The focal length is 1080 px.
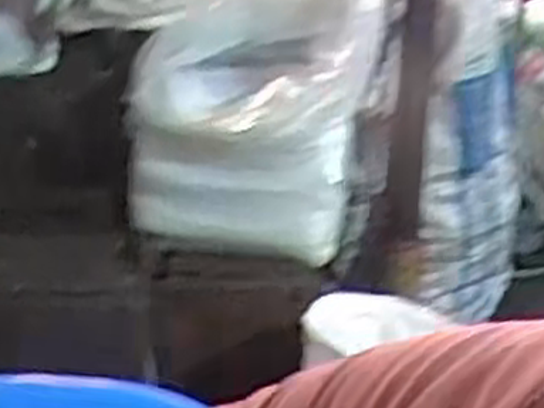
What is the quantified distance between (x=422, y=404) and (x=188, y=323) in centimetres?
124.9

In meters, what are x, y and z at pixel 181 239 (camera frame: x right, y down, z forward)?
(-0.130, 0.051, 1.546)

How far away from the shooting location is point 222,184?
4.982 ft

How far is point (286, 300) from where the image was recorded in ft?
5.025

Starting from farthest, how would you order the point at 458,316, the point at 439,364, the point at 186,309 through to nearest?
the point at 458,316 > the point at 186,309 > the point at 439,364

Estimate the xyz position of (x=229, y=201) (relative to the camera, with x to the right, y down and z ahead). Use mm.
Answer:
(-60, -3, 1527)

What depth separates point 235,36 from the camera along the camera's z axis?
1.619m

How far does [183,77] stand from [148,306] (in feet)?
1.117

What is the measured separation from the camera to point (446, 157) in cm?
214.8

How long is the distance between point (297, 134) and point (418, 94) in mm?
749

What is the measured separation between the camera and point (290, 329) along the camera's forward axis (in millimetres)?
1520

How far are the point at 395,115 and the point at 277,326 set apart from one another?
0.776 meters

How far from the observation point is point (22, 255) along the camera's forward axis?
62.45 inches

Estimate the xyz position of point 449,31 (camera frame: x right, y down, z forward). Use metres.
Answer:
(0.332, -0.320, 2.055)

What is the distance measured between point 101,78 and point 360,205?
76.5 centimetres

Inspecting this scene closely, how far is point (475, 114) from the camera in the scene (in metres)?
2.152

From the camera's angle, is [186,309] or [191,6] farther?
[191,6]

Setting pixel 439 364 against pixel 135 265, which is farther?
pixel 135 265

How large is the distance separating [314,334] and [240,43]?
1.587 ft

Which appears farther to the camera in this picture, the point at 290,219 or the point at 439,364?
the point at 290,219

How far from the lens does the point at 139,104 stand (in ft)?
4.936

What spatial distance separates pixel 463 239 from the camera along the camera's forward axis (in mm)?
2273

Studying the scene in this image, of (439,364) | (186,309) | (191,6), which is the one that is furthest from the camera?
(191,6)
